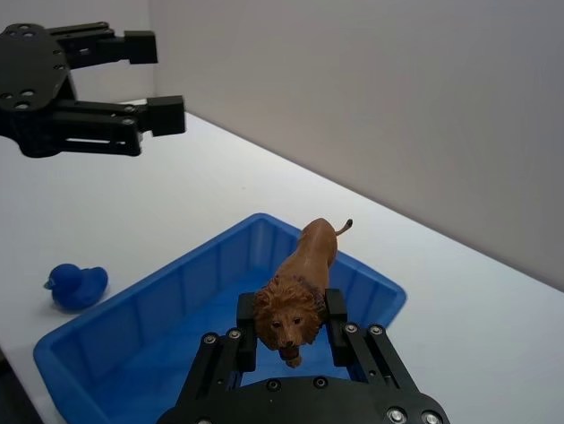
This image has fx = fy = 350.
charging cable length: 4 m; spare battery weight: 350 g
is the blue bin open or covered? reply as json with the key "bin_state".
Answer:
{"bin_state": "open"}
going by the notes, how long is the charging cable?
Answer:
the charging cable is 4 m long.
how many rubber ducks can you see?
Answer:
just one
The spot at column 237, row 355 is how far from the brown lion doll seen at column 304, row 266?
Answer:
5.3 cm
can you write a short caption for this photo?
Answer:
a robot gripper holds a toy lion over a blue bin on a white table.
